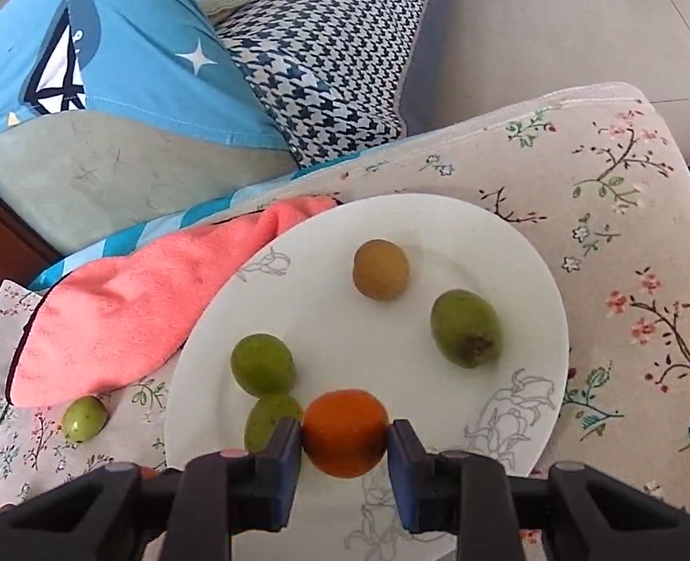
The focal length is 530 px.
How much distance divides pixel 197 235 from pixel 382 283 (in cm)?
16.0

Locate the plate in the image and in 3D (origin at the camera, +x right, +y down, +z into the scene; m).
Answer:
(525,271), at (0.080, -0.005, 0.224)

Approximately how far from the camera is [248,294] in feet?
0.988

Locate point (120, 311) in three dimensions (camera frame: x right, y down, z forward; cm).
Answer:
(-15.4, 2.0, 33.6)

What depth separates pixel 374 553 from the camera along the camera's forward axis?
178 mm

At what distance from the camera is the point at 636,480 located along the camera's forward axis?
16.3cm

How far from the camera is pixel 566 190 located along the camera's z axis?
25.9 cm

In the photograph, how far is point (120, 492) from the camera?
0.252 feet

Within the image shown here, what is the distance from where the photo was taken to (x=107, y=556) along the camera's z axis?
62 millimetres

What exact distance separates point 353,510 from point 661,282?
0.166 meters

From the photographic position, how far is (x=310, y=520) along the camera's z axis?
0.665ft

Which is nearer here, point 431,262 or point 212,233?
point 431,262

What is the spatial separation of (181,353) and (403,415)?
162 mm

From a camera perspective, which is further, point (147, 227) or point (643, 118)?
point (147, 227)

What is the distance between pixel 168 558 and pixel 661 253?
0.762 feet

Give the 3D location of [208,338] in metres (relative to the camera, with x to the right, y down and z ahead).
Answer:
(-0.078, 0.033, 0.292)

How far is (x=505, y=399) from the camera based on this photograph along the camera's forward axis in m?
0.196

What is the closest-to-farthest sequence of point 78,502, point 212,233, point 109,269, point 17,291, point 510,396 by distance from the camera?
point 78,502
point 510,396
point 212,233
point 109,269
point 17,291
